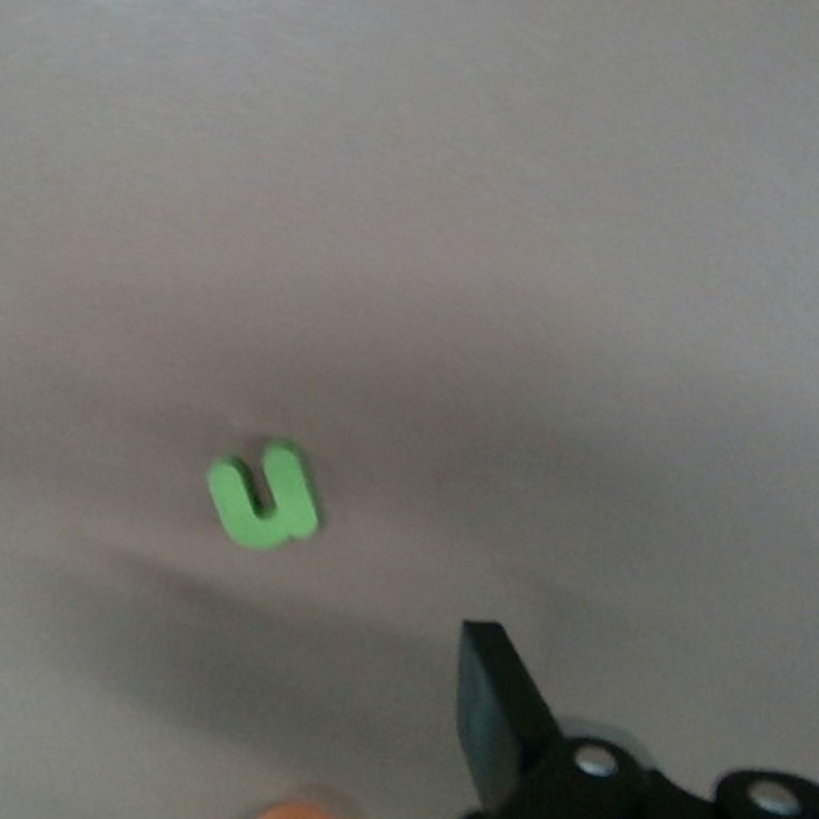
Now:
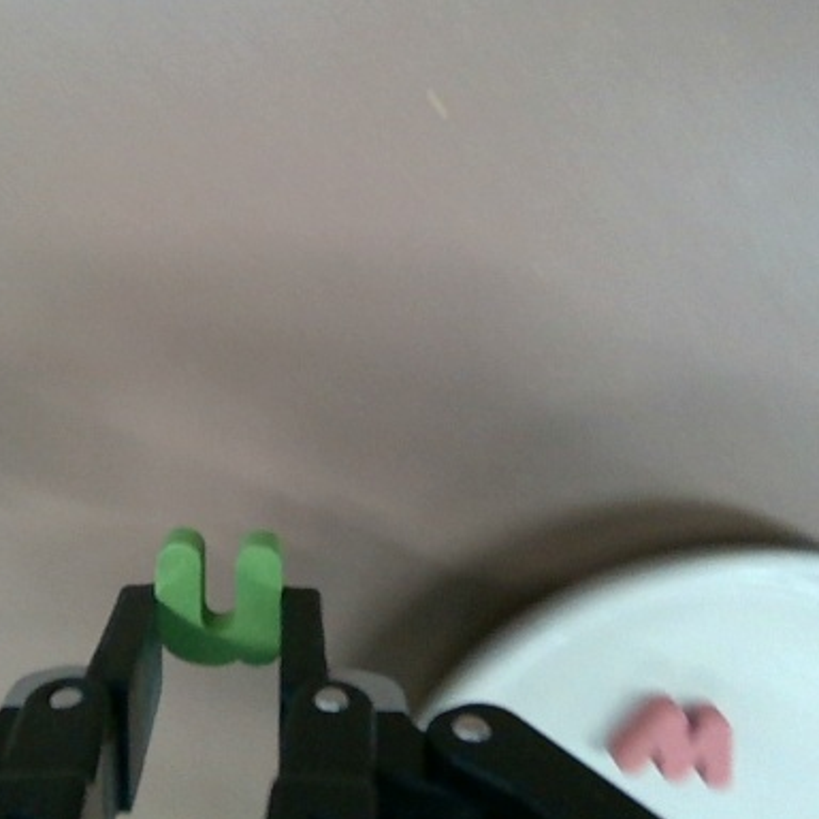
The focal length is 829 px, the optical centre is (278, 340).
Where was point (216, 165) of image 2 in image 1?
[787, 416]
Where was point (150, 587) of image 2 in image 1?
on the gripper
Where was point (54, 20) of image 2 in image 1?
[641, 287]
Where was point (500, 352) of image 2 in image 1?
out of view
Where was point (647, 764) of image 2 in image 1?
out of view
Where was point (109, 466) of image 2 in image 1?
[646, 702]
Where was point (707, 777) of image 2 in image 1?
out of view
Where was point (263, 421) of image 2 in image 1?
[809, 659]
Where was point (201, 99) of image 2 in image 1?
[779, 355]
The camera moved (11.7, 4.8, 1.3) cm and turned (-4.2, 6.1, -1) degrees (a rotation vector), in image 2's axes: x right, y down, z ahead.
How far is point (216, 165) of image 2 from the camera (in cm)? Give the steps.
Same point in image 1: (787, 416)
Lens distortion: small
With the camera's turn undone = (787, 416) rotated by (4.2, -6.1, 1) degrees = (670, 360)
Shift in x = 670 - 216 = 454 px
Pixels from centre = 670 - 278 = 392 px
Depth = (focal length · move right - pixels from centre · move ahead) / shift = (829 · 11.7 - 392 · 1.3) / 454 = (9699.3 - 509.6) / 454 = 9189.7 / 454 = 20.2 cm
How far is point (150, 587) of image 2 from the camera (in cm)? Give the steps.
Same point in image 1: it moves with the camera, so can't triangulate
Estimated depth ≈ 15.7 cm
